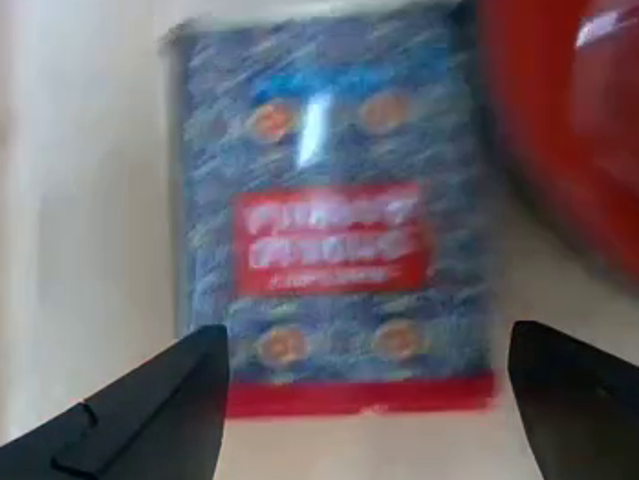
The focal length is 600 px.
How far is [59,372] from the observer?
0.17m

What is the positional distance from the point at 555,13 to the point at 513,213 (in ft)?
0.19

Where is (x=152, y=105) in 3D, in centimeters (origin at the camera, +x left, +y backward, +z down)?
(4.8, -17.3, -3.9)

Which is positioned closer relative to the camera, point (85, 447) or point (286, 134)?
point (85, 447)

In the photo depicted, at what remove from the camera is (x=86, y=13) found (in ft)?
0.58

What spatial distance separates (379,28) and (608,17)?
0.05 meters

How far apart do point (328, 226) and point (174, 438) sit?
0.06 metres

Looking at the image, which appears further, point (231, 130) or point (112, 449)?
point (231, 130)

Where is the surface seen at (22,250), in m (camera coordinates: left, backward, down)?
(0.087, -0.175, 0.003)

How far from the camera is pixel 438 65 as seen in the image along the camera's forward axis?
0.12 metres

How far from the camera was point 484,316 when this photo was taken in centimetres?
11.3

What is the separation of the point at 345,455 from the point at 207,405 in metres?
0.08

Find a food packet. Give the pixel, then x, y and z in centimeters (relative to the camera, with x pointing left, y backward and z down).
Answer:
(330,204), at (-0.2, -11.9, -0.7)

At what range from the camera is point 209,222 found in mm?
122

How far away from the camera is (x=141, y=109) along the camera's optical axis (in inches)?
6.82

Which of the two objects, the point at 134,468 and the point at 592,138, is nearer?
the point at 134,468

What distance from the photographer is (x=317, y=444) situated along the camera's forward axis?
6.25 inches

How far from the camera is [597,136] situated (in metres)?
0.12
